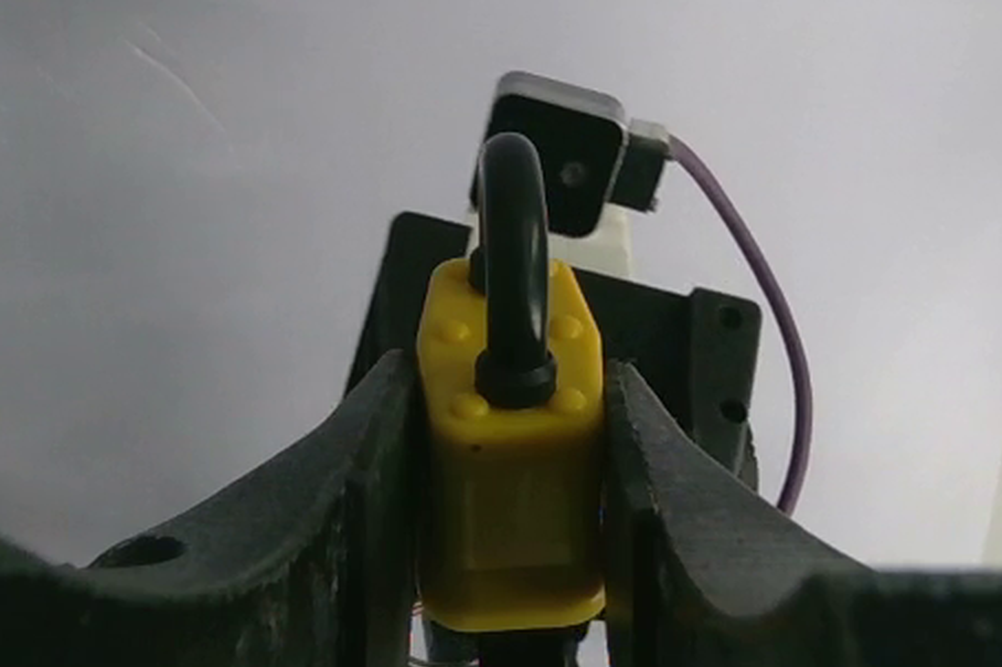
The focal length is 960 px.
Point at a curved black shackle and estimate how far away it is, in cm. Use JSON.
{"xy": [513, 378], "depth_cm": 12.8}
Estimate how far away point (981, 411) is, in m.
0.806
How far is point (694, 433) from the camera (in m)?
0.239
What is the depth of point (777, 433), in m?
0.754
